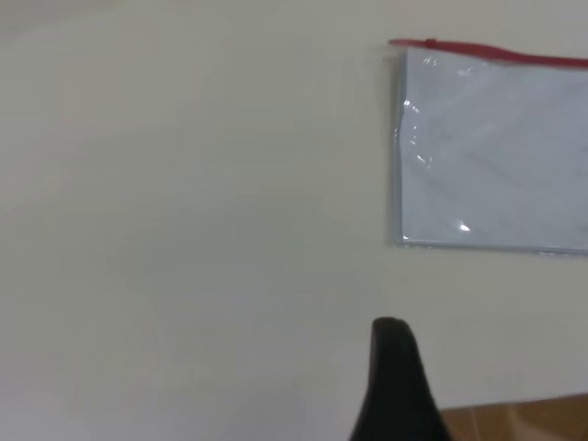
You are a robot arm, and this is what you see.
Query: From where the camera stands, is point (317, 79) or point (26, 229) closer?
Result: Point (26, 229).
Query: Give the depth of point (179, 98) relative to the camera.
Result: 58.9 cm.
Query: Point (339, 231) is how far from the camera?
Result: 53.4 cm.
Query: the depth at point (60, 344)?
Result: 47.6 cm.
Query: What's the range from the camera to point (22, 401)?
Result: 45.6 cm.
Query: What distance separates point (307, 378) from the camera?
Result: 47.5 cm.
